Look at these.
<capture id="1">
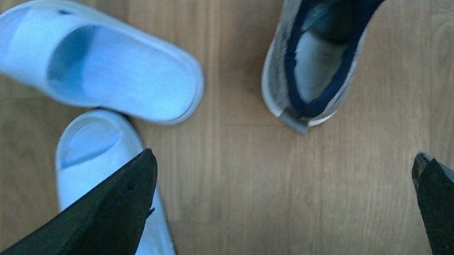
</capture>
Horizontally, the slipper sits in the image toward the left.
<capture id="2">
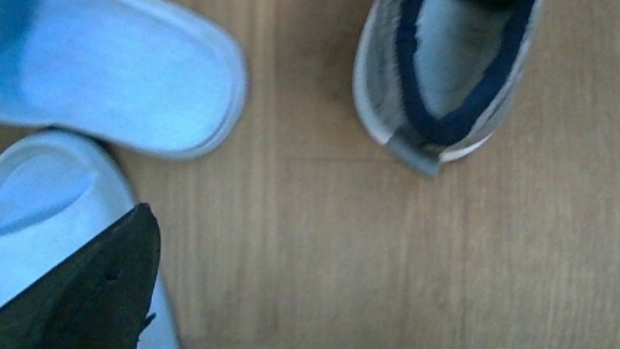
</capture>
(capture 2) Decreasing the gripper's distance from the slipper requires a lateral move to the left.
